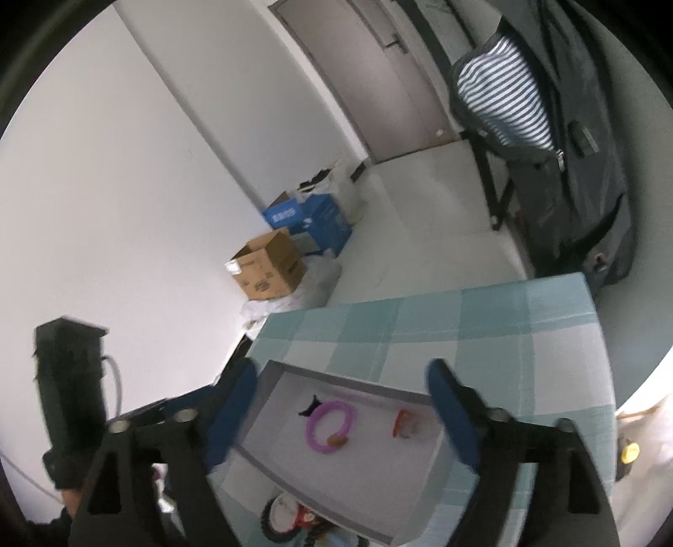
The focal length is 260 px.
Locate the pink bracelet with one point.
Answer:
(330,425)

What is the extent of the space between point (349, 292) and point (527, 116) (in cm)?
93.4

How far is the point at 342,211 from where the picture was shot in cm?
138.7

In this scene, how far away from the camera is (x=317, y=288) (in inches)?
41.92

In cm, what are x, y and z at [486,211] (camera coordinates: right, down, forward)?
(62.6, -34.8, 97.5)

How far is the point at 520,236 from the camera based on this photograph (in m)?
0.779

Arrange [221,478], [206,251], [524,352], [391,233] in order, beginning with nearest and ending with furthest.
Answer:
[524,352] < [221,478] < [206,251] < [391,233]

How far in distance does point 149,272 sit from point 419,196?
4.587 feet

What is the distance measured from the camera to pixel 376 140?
6.849ft

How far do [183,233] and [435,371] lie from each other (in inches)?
43.79

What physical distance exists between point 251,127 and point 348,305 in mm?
1425

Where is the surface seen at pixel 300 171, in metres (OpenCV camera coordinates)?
(-0.285, -0.784, 1.559)

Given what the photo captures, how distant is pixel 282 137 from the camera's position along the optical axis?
1433mm

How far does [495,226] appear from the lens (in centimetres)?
83.4

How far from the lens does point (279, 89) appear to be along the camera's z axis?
1393 millimetres

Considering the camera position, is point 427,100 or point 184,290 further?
point 427,100

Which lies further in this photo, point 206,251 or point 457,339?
point 206,251

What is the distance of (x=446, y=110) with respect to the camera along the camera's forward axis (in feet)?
5.341
